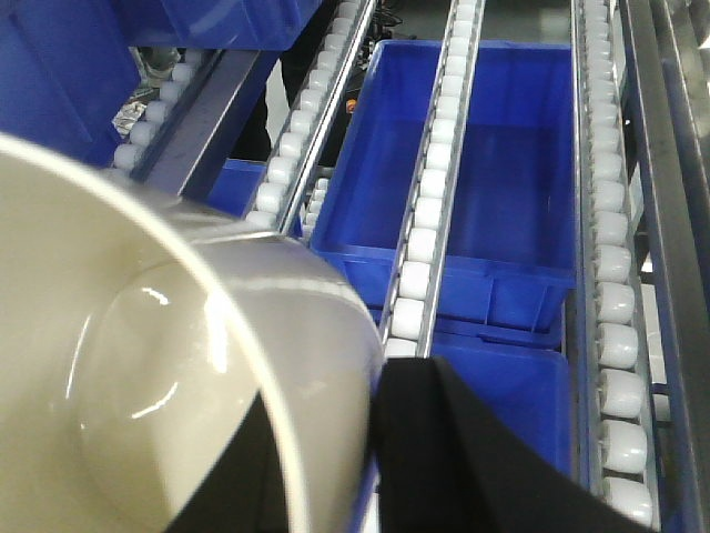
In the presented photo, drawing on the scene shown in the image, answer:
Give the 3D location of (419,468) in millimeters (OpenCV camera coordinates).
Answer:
(10, 33, 84)

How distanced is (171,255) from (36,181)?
0.163 ft

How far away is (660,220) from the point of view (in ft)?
1.599

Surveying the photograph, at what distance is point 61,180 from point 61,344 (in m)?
0.064

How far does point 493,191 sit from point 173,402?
822 mm

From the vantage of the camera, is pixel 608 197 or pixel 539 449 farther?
pixel 539 449

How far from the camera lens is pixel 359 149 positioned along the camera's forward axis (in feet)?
2.858

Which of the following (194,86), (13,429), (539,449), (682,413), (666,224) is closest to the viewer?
(13,429)

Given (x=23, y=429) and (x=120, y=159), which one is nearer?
(x=23, y=429)

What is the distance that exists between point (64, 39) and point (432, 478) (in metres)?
0.529

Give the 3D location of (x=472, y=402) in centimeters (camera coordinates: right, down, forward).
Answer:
(2.0, 2.6, 9.5)

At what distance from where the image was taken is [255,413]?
0.087 m

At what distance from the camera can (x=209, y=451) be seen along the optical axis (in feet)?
0.519

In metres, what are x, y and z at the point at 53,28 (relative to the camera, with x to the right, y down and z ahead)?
(-0.256, -0.187, 0.471)

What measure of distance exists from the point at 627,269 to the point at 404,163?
1.890ft

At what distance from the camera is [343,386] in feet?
0.300

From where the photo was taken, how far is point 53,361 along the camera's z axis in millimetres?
155

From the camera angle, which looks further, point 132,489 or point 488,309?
point 488,309

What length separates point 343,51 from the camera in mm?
633

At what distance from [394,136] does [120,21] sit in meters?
0.513

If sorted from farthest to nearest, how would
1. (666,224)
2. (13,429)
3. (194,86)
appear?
(194,86) > (666,224) > (13,429)

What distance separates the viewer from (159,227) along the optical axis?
0.075 metres

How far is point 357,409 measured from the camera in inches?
3.79
